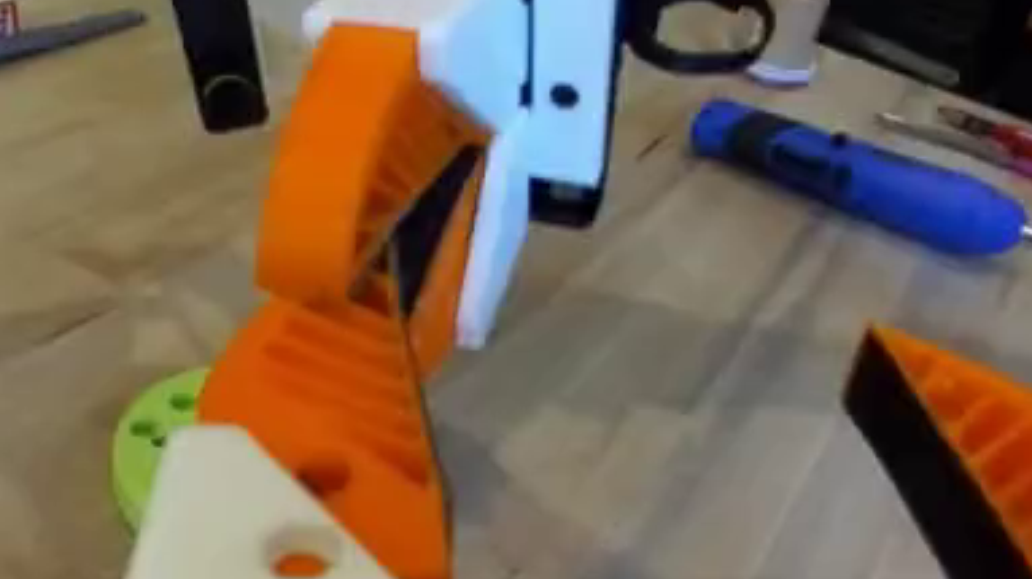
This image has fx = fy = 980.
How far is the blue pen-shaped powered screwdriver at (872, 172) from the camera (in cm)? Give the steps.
True size ~ 4.6 cm
Edges: (858, 217), (881, 148)
Size in pixels = sqrt((881 - 858)**2 + (217 - 148)**2) = 73 px
Depth = focal length * true size / size in pixels = 980 * 4.6 / 73 = 61.8 cm
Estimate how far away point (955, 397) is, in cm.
14.5
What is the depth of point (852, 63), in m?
0.885
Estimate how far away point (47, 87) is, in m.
0.584
